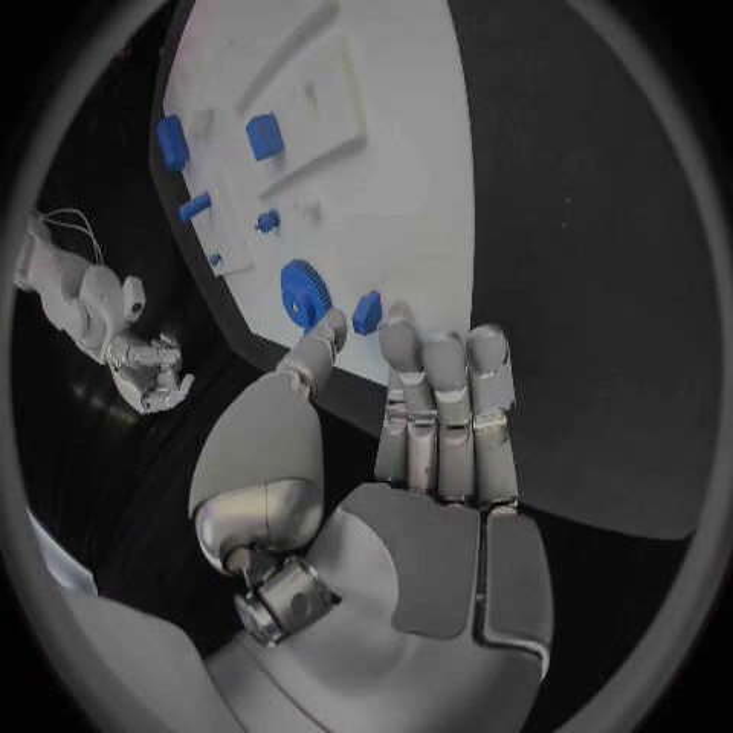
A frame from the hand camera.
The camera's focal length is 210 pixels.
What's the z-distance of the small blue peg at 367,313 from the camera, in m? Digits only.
0.132
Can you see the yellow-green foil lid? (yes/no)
no
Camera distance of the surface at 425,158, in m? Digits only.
0.079
